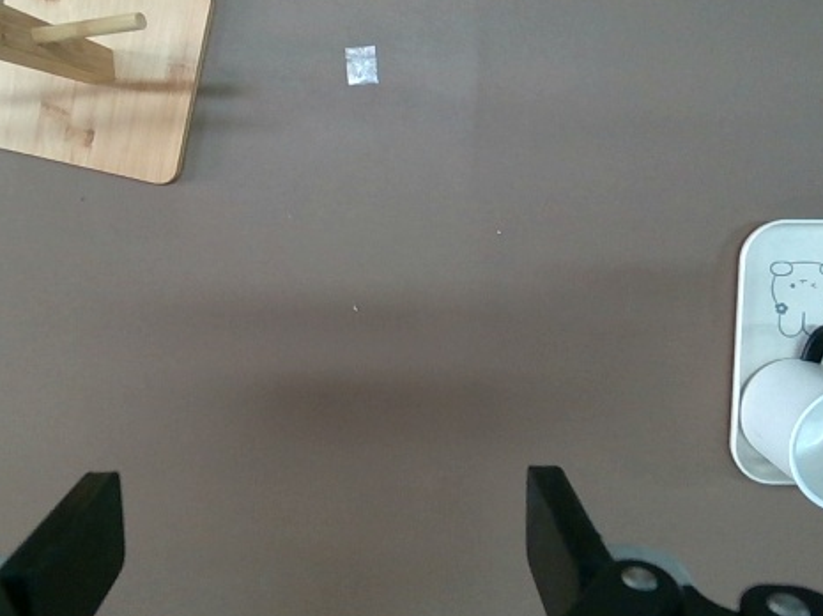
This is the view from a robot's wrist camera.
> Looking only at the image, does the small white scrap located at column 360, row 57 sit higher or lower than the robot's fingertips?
higher
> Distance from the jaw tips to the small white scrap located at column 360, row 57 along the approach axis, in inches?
15.5
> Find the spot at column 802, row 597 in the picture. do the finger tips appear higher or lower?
higher
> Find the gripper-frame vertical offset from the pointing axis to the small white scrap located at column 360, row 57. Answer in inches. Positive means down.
-6.3
